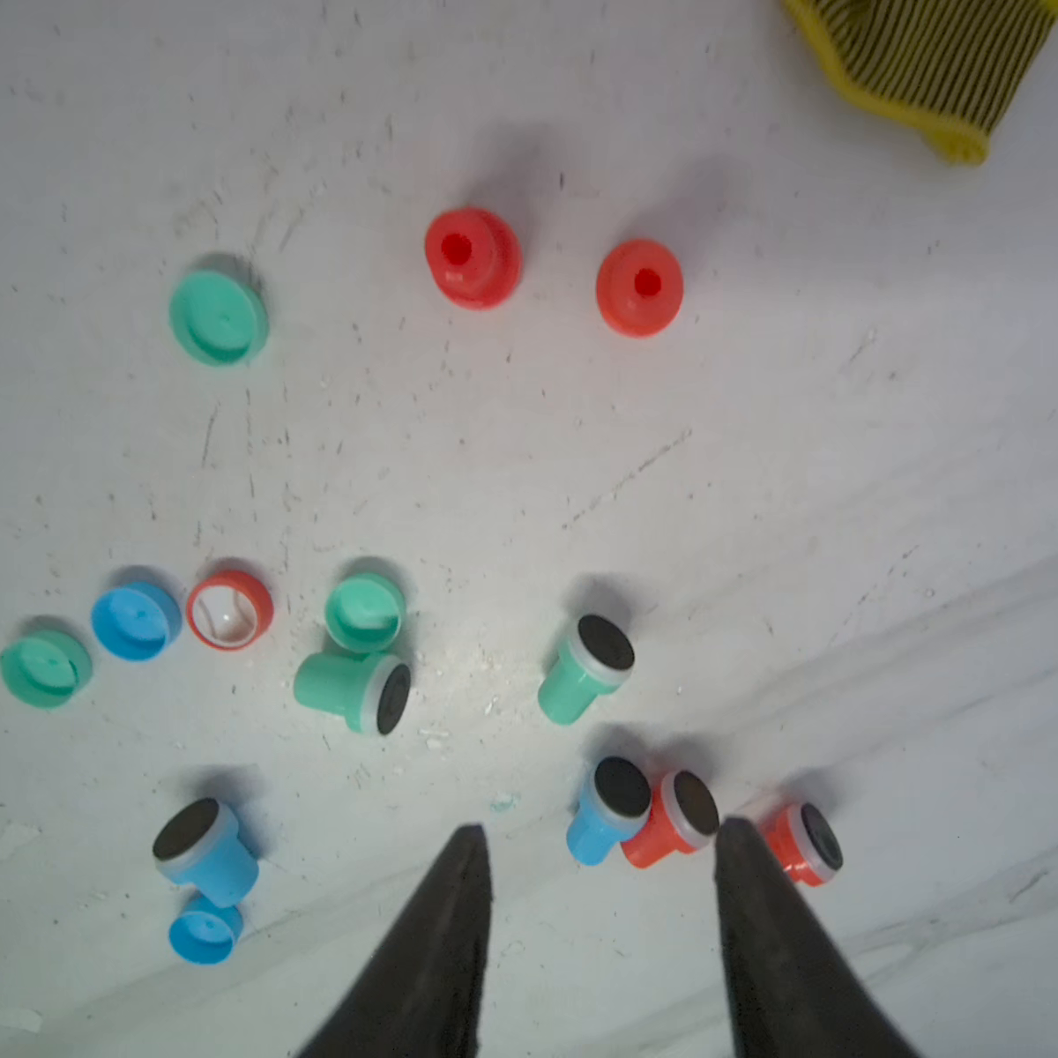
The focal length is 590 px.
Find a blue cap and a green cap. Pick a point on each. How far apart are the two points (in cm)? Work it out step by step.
Blue cap: pixel (137, 614), depth ~ 21.3 cm
Green cap: pixel (42, 663), depth ~ 21.7 cm
Offset across the image ~ 4.1 cm
Depth offset = 21.7 - 21.3 = 0.4 cm
Total distance = sqrt(offset across the image**2 + depth offset**2) = sqrt(4.1**2 + 0.4**2) = 4.1 cm
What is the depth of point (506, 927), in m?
0.26
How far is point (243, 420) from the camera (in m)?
0.20
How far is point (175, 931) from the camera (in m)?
0.24
